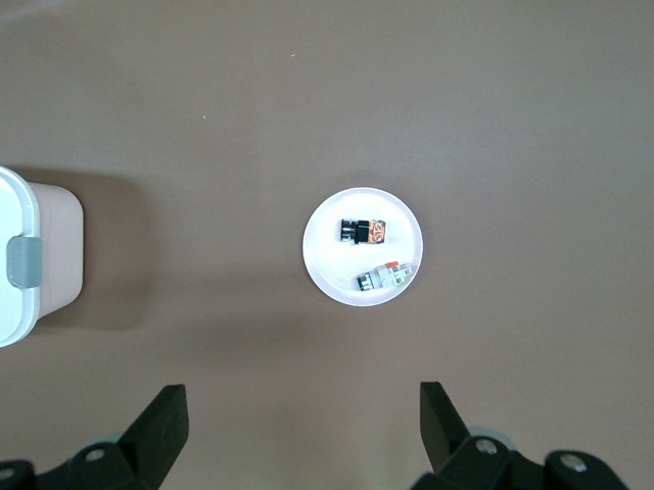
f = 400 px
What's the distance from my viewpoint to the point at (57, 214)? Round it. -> 56 cm
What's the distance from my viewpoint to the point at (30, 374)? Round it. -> 67 cm
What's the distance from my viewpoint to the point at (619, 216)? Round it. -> 61 cm
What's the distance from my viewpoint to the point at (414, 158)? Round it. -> 61 cm
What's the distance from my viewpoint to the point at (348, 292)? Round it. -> 63 cm
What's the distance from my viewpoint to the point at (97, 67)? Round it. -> 62 cm
